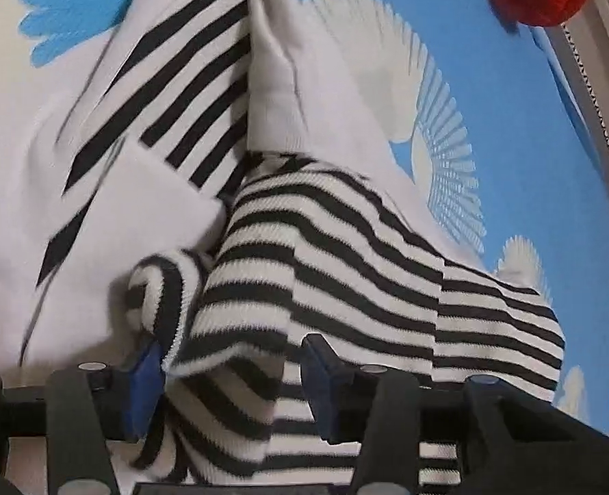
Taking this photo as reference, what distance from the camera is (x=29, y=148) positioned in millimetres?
161

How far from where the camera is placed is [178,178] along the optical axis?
19.4cm

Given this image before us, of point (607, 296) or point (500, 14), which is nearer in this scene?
point (500, 14)

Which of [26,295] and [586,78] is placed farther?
[586,78]

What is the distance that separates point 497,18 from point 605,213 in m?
0.63

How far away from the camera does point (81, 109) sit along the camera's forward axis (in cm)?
16.8

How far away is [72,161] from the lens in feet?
0.55

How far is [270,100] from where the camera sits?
0.20 meters

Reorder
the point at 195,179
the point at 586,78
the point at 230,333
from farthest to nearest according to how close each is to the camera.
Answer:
the point at 586,78
the point at 195,179
the point at 230,333

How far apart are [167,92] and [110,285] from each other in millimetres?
80

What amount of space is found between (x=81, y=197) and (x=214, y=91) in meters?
0.07

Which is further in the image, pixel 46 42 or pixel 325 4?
pixel 325 4

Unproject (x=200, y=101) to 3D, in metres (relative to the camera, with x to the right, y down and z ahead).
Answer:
(-0.043, -0.061, 0.202)

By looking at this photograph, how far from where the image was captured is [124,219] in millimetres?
180

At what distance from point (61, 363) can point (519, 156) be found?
0.57m

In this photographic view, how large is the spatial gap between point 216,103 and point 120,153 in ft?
0.17

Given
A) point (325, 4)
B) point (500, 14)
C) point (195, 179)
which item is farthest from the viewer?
point (500, 14)

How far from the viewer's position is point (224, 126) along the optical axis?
0.21m

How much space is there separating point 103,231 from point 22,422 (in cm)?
10.2

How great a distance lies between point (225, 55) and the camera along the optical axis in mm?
210

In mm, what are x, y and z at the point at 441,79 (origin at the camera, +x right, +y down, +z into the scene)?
(129, -151, 438)

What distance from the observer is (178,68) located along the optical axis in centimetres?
19.5

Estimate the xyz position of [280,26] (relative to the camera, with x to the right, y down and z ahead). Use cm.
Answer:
(-0.9, -9.8, 21.0)
